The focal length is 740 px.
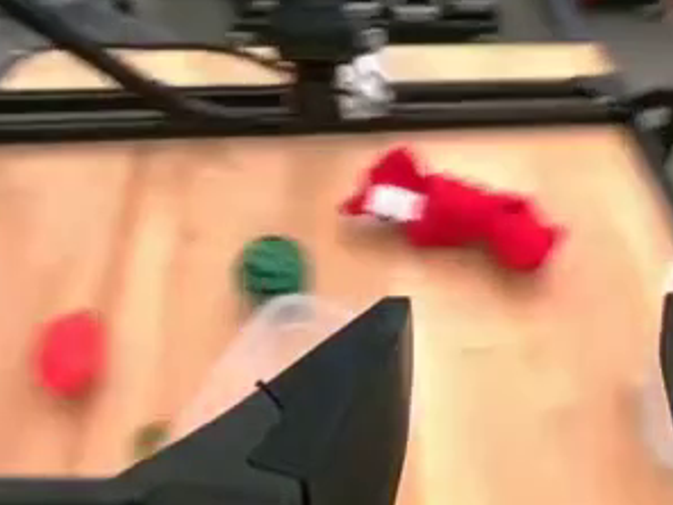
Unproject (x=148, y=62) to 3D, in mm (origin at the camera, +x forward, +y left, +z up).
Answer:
(932, 224, 233)

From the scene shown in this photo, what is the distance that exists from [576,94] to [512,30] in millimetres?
1893

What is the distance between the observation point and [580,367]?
0.604m

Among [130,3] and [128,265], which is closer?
[128,265]

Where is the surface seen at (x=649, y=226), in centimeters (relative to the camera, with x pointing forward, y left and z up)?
(71.8, -32.2, 2.6)

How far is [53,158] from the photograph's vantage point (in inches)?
32.10

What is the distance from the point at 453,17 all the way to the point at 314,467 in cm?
253.6

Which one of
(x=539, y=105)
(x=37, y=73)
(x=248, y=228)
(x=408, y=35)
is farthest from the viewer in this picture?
(x=408, y=35)

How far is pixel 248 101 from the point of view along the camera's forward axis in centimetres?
85.7

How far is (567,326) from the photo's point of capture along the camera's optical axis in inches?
25.02

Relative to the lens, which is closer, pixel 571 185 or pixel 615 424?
pixel 615 424

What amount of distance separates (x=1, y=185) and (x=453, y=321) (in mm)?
471

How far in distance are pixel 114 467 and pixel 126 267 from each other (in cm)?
20.0

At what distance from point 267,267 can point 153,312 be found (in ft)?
0.351

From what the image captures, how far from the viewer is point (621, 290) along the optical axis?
2.170ft

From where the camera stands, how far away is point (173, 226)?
2.429 feet

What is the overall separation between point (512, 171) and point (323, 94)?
0.734 feet

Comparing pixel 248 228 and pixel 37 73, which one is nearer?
pixel 248 228

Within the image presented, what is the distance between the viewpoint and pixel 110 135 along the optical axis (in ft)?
2.736

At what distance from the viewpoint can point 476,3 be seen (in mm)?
2415

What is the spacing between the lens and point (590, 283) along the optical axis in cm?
67.0

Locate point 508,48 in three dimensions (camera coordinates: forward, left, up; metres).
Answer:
(0.949, -0.230, 0.273)

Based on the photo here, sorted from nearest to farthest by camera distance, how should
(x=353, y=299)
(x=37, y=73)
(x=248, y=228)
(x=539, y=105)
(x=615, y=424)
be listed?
(x=615, y=424) → (x=353, y=299) → (x=248, y=228) → (x=539, y=105) → (x=37, y=73)
